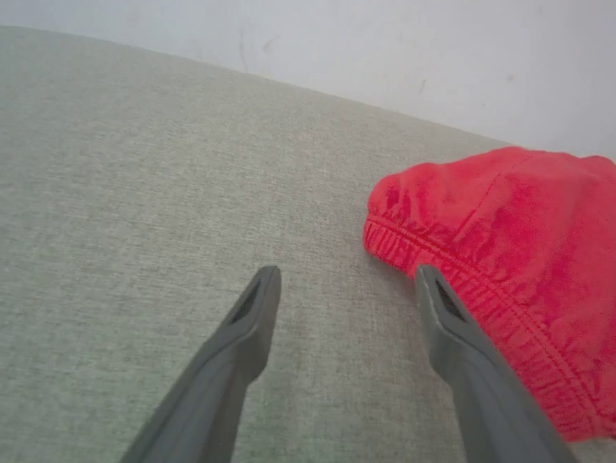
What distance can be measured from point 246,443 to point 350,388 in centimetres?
4.0

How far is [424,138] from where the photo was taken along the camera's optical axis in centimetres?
30.8

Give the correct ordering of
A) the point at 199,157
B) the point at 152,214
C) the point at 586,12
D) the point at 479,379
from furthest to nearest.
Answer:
the point at 586,12
the point at 199,157
the point at 152,214
the point at 479,379

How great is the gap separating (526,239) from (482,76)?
460 mm

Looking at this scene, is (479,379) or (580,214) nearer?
(479,379)

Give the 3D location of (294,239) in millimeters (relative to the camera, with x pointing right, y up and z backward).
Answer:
(-7, -4, -176)

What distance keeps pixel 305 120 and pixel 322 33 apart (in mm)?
262

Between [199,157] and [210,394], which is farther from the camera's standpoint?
[199,157]

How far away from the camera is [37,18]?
0.50m

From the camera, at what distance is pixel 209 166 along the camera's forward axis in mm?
210

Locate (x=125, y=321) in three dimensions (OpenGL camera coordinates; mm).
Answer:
(-67, -34, -139)

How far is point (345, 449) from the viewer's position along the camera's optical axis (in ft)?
0.39

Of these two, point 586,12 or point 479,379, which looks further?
point 586,12

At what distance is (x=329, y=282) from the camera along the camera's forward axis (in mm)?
160

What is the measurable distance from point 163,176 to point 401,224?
0.428 feet

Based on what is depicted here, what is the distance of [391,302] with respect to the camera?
0.518 ft

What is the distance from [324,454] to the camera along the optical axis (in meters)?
0.12

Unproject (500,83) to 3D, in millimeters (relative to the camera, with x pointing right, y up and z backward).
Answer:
(292, 228, -485)

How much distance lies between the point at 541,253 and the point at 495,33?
18.06 inches

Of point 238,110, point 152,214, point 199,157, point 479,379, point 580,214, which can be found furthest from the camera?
point 238,110

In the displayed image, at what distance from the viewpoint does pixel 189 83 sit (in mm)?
302

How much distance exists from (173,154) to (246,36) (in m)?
0.35

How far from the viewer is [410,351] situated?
0.471 ft
